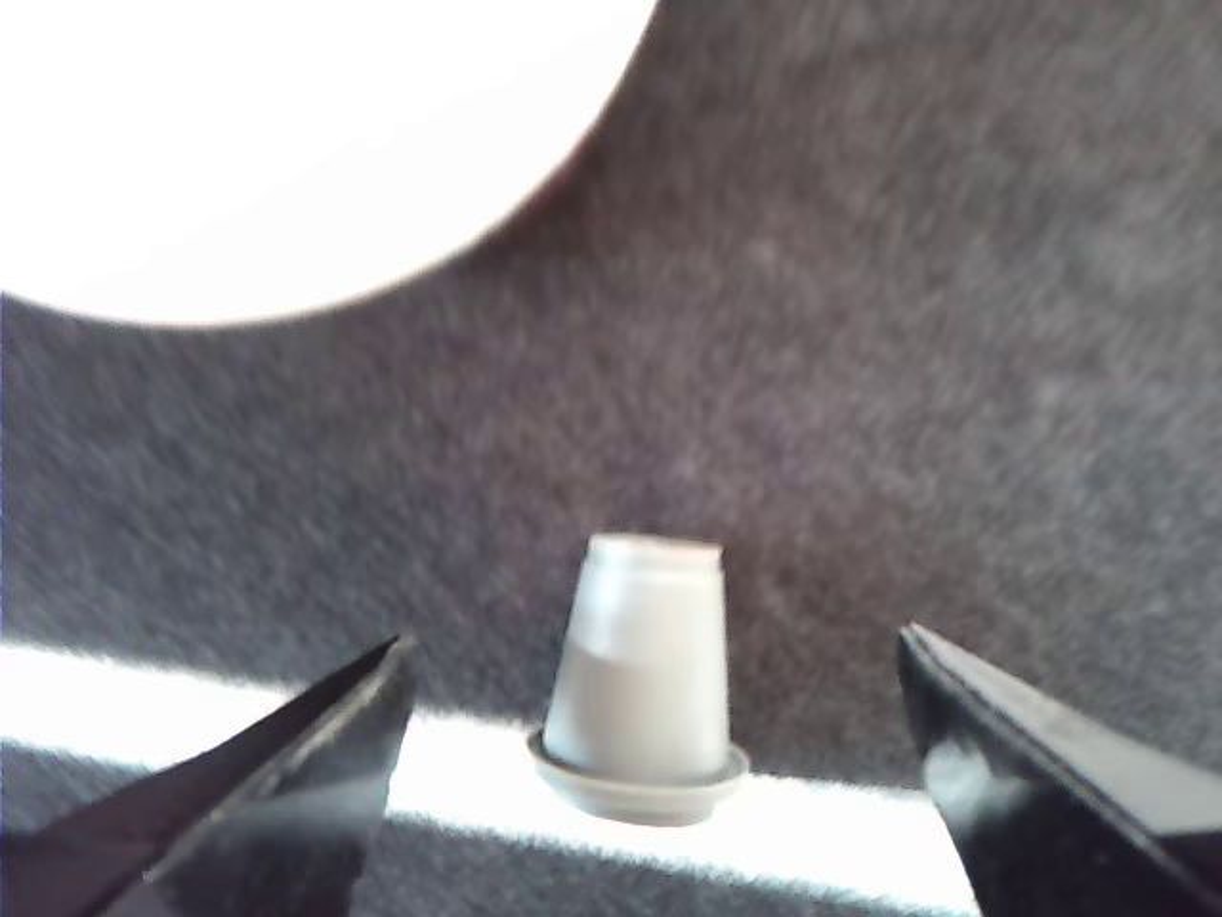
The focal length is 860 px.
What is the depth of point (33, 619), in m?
0.154
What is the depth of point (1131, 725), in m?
0.164
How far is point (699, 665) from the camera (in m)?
0.136
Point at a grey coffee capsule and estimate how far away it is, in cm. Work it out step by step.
Position in the image: (638, 684)
Edges: (631, 822), (664, 539)
Size in the image = sqrt((664 - 631)^2 + (822 - 539)^2) = 285 px
Real size ≈ 4.3 cm
Distance = focal length * real size / size in the image = 860 * 4.3 / 285 = 13.0 cm
